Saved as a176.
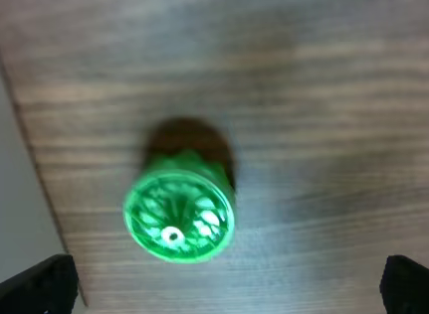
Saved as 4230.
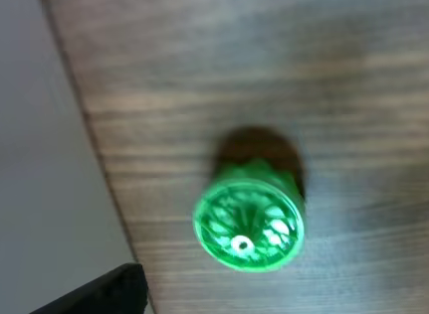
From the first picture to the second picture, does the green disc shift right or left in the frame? right
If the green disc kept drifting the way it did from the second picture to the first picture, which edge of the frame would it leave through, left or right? left
